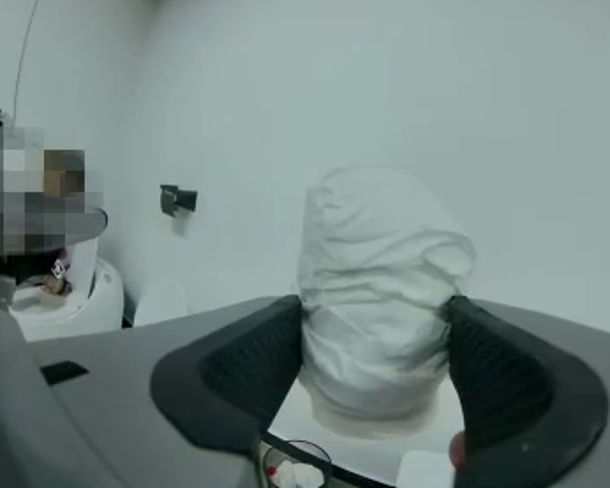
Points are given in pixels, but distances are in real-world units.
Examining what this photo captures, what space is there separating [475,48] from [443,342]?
85.9 centimetres

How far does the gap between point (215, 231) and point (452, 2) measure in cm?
128.9

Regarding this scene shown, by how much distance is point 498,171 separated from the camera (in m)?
0.577

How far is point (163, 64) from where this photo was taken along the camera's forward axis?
144.0 centimetres

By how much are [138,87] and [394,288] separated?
2252mm

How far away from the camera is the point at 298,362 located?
126mm

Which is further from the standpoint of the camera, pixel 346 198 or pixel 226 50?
pixel 226 50

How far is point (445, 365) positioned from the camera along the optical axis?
0.357ft

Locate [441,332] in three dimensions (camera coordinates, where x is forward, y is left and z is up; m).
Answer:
(0.104, -0.054, -0.040)

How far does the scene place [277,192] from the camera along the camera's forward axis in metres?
0.990

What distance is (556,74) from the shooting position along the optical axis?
1.377ft

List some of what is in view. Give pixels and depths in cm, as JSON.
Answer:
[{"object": "roll", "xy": [378, 289], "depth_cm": 10.4}]

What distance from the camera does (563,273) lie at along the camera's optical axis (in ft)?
1.725

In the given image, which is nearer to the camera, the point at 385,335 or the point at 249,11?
the point at 385,335

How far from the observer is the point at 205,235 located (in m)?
1.246

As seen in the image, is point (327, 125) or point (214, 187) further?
point (214, 187)

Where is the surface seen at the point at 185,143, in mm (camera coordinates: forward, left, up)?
(1291, 623, 472)

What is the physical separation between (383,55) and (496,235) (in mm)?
676
